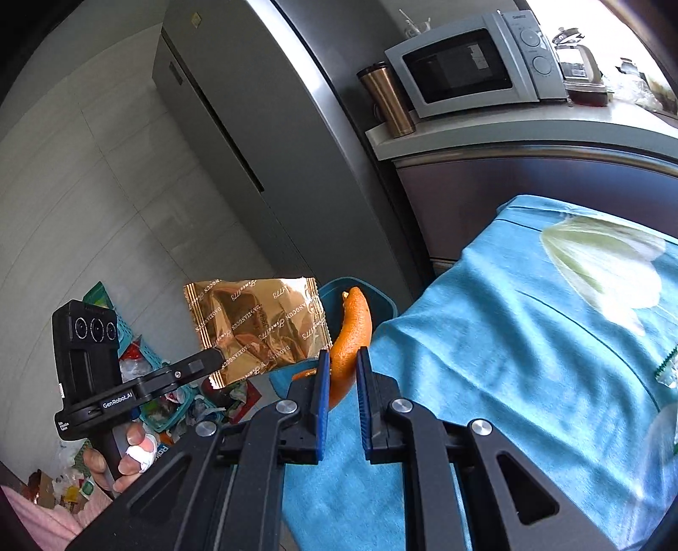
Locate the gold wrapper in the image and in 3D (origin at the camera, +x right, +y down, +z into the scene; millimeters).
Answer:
[259, 331], at (-62, 28, 188)

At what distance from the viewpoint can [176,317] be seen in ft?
3.905

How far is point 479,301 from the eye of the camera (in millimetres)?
205

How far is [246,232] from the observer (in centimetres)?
136.0

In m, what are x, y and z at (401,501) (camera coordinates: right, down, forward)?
(0.038, 0.131, 0.122)

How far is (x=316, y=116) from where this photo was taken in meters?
0.502

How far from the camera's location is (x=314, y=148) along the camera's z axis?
59.2 cm

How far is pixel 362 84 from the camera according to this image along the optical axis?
0.484 meters

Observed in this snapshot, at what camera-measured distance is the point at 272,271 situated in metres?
1.507

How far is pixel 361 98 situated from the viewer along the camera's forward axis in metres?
0.543

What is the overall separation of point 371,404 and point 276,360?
125mm

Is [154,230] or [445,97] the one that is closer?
[445,97]

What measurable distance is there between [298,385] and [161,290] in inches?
54.09

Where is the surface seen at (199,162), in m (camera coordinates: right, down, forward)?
(-0.742, -0.692, 1.098)

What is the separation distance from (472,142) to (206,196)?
1253mm

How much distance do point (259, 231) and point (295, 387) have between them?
4.125 feet

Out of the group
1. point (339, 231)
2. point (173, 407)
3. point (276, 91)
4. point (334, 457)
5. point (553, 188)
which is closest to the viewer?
point (334, 457)
